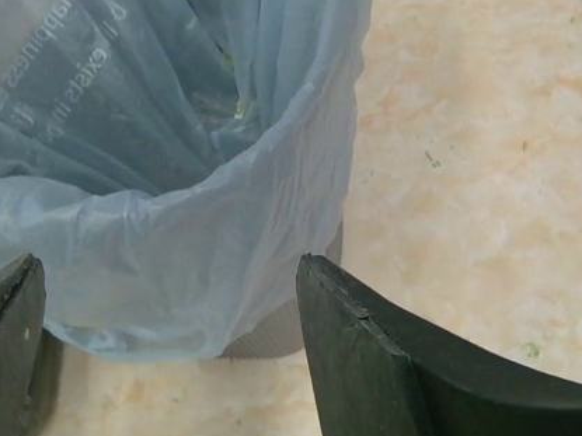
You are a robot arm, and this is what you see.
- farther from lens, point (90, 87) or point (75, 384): point (75, 384)
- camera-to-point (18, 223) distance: 21 centimetres
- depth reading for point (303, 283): 14 centimetres
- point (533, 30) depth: 58 centimetres
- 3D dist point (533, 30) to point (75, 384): 51 centimetres
